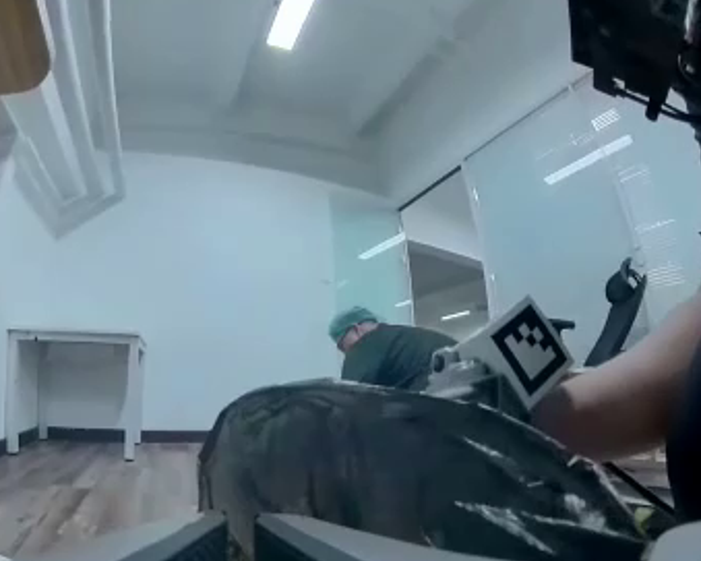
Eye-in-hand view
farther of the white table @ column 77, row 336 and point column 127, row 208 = point column 127, row 208
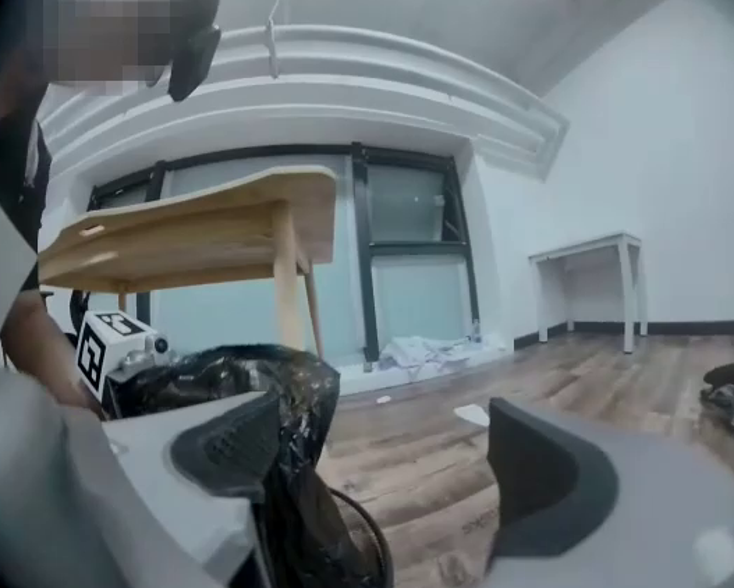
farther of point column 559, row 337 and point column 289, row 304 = point column 559, row 337
